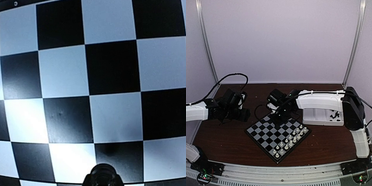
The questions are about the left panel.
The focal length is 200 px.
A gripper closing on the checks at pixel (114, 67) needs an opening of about 1.2 inches.
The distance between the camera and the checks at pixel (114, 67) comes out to 4.7 inches.
